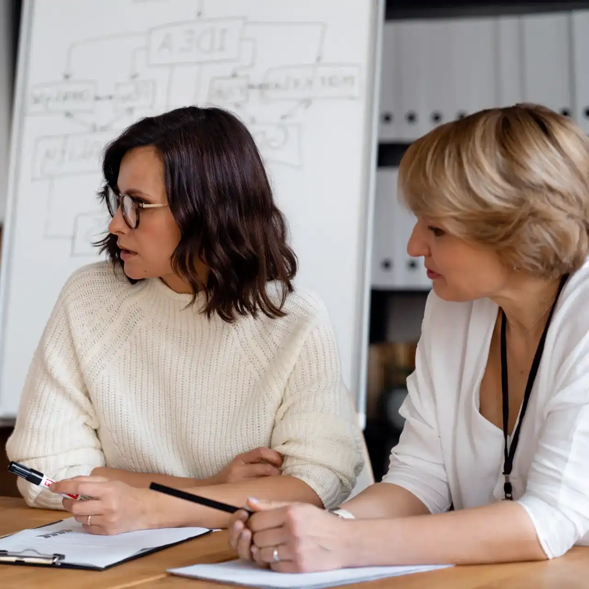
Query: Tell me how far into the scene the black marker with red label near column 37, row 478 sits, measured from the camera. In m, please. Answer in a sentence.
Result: Along the camera's viewing axis, the black marker with red label near column 37, row 478 is 2.0 metres out.
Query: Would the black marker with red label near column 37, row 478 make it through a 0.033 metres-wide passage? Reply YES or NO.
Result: YES
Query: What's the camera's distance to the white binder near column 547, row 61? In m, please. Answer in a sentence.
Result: As far as I can tell, the white binder near column 547, row 61 is 3.3 metres from the camera.
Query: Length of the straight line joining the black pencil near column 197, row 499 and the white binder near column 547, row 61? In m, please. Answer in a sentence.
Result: Taking depth into account, the black pencil near column 197, row 499 and the white binder near column 547, row 61 are 1.8 metres apart.
